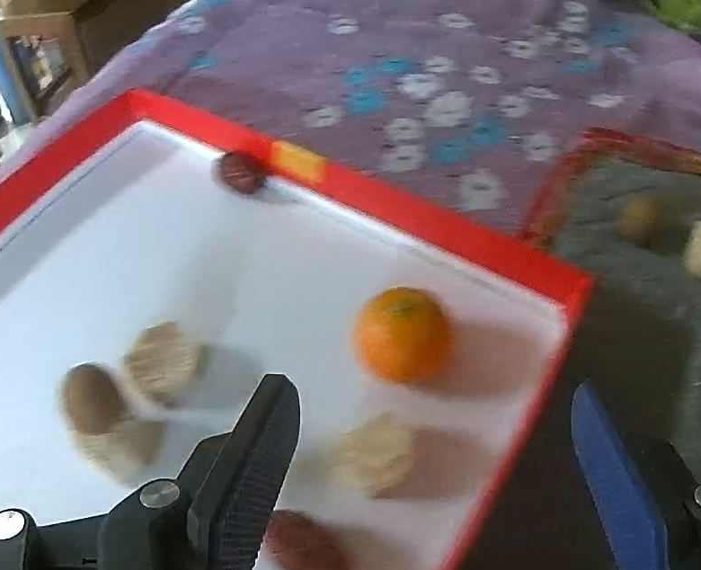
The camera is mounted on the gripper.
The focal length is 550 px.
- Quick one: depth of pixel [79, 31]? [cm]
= 108.4
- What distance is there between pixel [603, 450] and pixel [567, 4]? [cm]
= 40.2
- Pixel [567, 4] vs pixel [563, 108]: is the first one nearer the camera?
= No
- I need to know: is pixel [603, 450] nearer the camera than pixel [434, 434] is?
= Yes
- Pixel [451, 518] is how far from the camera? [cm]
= 16.5
